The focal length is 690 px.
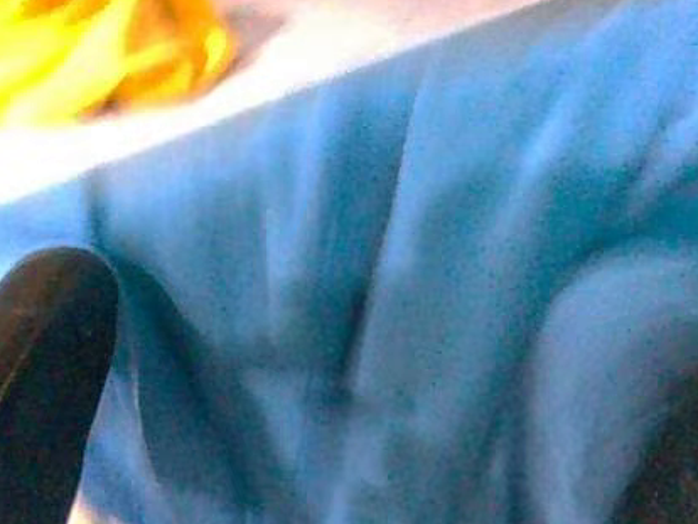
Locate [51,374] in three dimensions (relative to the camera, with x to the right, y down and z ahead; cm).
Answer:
(-3.2, 1.2, 7.2)

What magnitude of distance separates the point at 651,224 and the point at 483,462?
0.134ft

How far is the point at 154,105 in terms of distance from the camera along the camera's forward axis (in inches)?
16.92

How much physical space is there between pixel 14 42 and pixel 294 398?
41.5 centimetres

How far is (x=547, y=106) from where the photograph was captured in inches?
3.80

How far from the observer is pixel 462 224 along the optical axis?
0.311 feet

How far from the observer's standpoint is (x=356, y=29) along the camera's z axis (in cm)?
55.4

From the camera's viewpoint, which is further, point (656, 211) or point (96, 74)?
point (96, 74)

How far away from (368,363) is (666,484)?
1.59 inches

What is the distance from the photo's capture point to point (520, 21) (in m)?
0.54

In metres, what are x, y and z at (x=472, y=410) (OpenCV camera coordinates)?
(0.017, 0.021, 0.100)

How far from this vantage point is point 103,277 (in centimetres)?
8.9

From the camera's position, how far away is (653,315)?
0.284ft

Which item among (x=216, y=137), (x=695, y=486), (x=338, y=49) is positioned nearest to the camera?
(x=695, y=486)

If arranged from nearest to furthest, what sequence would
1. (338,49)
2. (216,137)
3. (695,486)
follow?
(695,486) → (216,137) → (338,49)

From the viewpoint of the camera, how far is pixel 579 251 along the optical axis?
3.76 inches

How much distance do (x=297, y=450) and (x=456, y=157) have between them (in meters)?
0.05

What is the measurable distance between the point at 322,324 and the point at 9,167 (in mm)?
354

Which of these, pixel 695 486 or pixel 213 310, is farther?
pixel 213 310

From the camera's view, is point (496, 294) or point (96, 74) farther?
point (96, 74)

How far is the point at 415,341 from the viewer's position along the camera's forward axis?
99 millimetres

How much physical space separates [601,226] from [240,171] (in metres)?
0.05

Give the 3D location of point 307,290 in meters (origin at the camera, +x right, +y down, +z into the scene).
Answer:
(-0.006, 0.004, 0.100)
